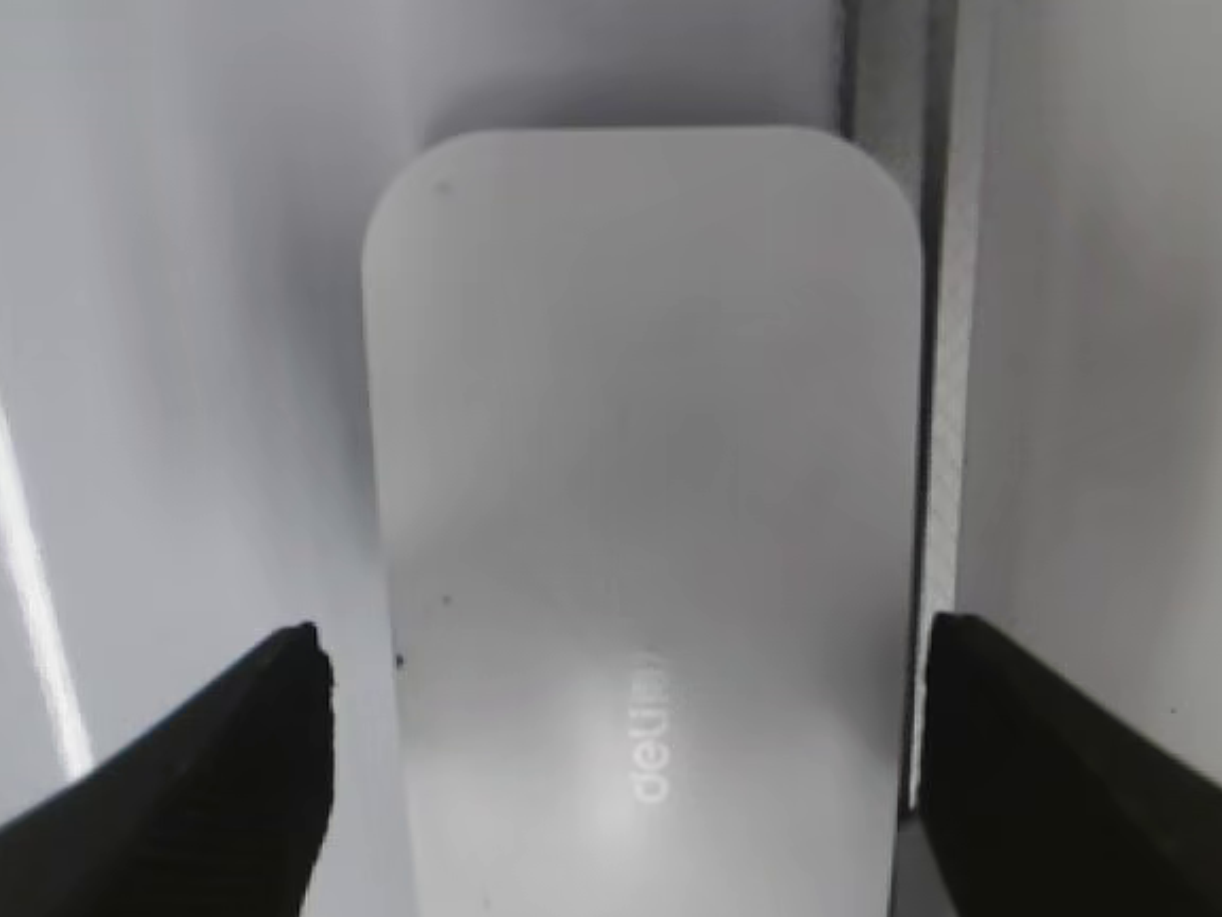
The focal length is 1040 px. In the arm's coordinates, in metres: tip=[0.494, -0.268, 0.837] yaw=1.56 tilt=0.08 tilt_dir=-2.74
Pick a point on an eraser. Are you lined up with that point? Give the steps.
Eraser: at (648, 552)
Spot straight below the gripper: (623, 669)
Offset right in the image: about 0.003 m
Offset up in the image: about 0.014 m
Image right, in the arm's axes = (cos(yaw), sin(yaw)) = (cos(1.56), sin(1.56)) = (0.011, 1.000)
Image up, in the arm's axes = (-sin(yaw), cos(yaw)) = (-1.000, 0.011)
Move = offset right * image right + offset up * image up = 0.003 * (0.011, 1.000) + 0.014 * (-1.000, 0.011) = (-0.014, 0.003) m
Target = tip + move = (0.494, -0.268) + (-0.014, 0.003) = (0.480, -0.265) m
Length of the move = sqrt((-0.014)^2 + 0.003^2) = 0.014 m
Lined up (within 0.02 m)? 0.014 < 0.02, so yes
